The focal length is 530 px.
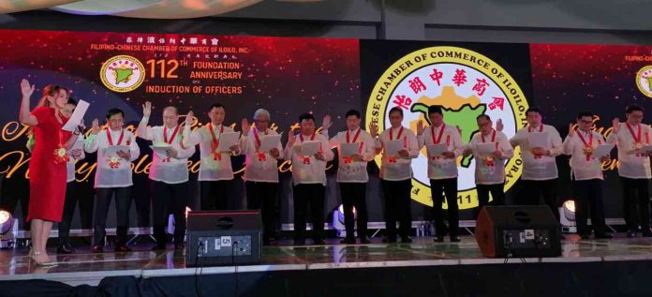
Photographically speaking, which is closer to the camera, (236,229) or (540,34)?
(236,229)

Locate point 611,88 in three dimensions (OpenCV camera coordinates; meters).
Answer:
(3.83, -0.80, 7.11)

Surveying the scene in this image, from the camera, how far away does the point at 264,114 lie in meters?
5.56

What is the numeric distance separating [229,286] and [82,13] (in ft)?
15.5

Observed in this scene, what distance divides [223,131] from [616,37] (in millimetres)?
6420

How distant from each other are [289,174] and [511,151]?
255 cm

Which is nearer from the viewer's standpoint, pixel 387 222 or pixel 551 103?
pixel 387 222

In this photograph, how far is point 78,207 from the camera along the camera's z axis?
19.7ft

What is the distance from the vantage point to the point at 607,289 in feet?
11.1

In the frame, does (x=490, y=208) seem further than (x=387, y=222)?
No

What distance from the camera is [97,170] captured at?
16.9 feet

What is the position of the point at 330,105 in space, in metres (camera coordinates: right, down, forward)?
(0.05, -0.54, 6.60)

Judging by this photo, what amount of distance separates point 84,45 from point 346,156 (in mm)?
3379

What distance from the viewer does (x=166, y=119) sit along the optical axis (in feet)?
16.8

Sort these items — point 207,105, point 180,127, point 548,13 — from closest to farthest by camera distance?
point 180,127 → point 207,105 → point 548,13

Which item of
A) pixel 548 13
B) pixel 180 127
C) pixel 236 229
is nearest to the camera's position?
pixel 236 229

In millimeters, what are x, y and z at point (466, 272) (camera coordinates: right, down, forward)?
(880, 772, 3307)

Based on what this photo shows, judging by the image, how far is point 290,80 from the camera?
21.5ft

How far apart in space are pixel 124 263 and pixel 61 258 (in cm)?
106

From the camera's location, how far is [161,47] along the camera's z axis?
20.9ft

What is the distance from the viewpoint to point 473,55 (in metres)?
7.01

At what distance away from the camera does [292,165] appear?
5594 mm

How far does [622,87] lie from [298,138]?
459cm
